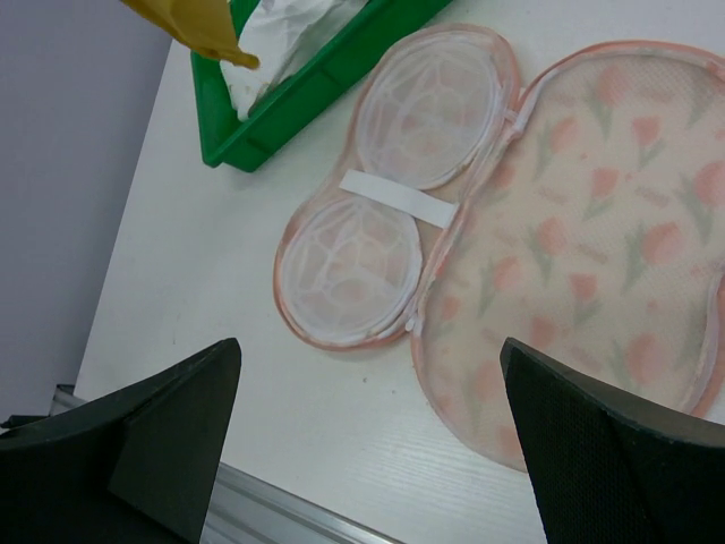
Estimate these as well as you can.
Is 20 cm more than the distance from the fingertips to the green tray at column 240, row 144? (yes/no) no
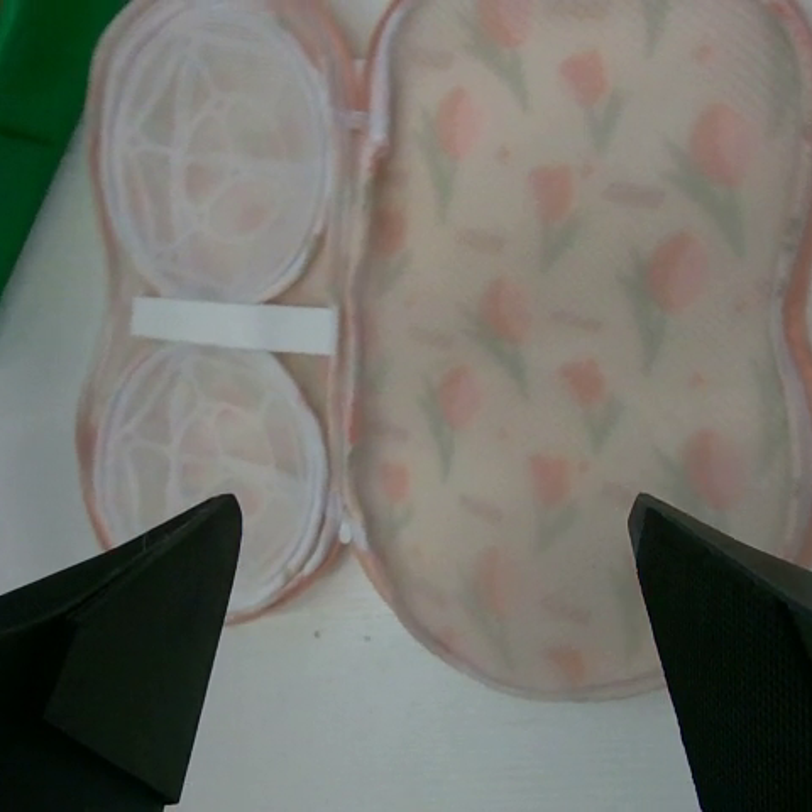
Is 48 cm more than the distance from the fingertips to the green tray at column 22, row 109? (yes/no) yes
